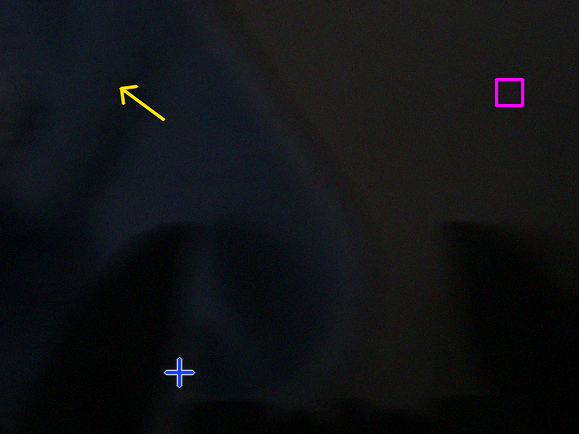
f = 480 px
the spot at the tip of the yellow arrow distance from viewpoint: 13.6 cm
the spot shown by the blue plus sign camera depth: 12.7 cm
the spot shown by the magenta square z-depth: 12.3 cm
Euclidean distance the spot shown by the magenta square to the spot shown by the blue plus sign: 11.3 cm
